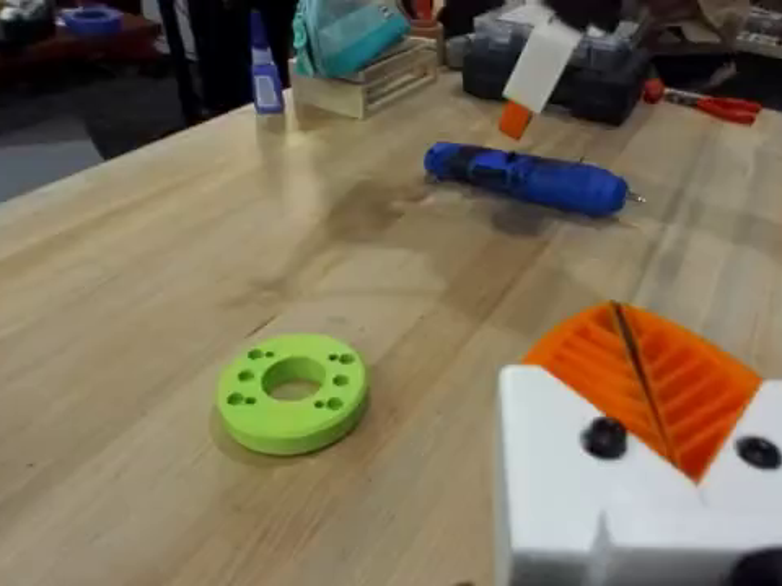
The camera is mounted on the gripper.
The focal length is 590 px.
Does the screwdriver at pixel (567, 186) fit in 7cm of space side to side?

Yes

In this picture, how far from the camera is the dark toolbox at pixel (597, 91)? Tell me briefly.

Depth: 76.2cm.

what depth is the screwdriver at pixel (567, 186) at
Answer in a sentence.

The depth is 56.3cm.

Measure longest side of the screwdriver at pixel (567, 186). Tell me briefly.

Roughly 22.9cm at its longest.

